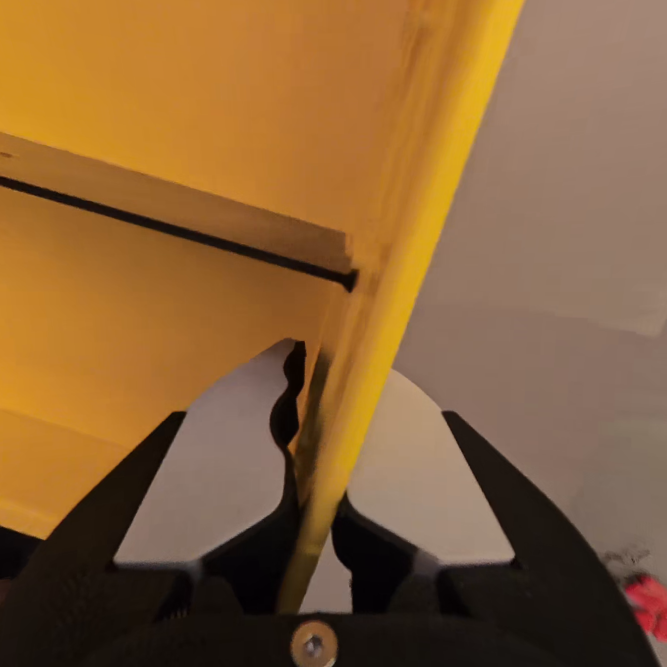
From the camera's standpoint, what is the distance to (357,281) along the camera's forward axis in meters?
0.097

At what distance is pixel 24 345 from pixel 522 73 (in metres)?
0.240

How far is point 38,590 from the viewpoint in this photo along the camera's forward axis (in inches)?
2.17

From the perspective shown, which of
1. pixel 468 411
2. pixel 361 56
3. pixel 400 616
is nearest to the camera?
pixel 400 616

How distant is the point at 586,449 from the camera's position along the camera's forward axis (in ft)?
0.725

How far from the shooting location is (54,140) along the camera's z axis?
0.509 ft

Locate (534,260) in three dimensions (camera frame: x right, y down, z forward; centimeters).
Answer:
(9.0, -3.1, 18.6)

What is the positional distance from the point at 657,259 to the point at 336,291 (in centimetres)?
14.9

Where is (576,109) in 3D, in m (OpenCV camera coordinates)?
(0.093, -0.085, 0.166)

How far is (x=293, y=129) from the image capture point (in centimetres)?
14.7

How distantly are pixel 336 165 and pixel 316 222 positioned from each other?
0.81 inches

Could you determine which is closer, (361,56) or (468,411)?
(361,56)

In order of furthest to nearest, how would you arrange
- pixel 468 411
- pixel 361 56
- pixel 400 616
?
pixel 468 411 > pixel 361 56 > pixel 400 616

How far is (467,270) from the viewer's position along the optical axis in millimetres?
187

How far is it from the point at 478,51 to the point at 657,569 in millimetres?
395

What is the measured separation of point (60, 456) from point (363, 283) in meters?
0.182

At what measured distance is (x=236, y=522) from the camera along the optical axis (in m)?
0.066

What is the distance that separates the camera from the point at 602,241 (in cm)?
18.3

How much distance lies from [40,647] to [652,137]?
0.774 ft

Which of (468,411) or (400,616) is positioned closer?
(400,616)

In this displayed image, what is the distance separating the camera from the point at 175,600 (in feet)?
0.183

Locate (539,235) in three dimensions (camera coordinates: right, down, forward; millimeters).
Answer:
(90, -41, 182)
